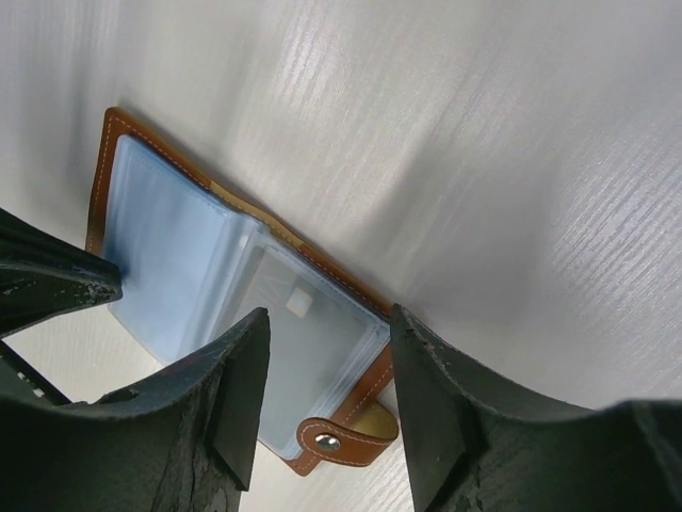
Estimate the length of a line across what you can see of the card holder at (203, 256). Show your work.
Real size ≈ 17.4 cm
Edge pixels: (93, 186), (397, 432)
Size in the image = √((397 - 93)² + (432 - 186)²) = 391 px
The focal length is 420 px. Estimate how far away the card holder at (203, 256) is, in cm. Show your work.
Depth = focal length · real size / size in the image = 420 · 17.4 / 391 = 18.7 cm
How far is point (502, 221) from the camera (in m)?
0.129
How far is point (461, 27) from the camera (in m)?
0.117
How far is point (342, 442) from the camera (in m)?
0.161
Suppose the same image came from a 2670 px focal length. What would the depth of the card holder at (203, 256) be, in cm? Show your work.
Depth = focal length · real size / size in the image = 2670 · 17.4 / 391 = 118.8 cm
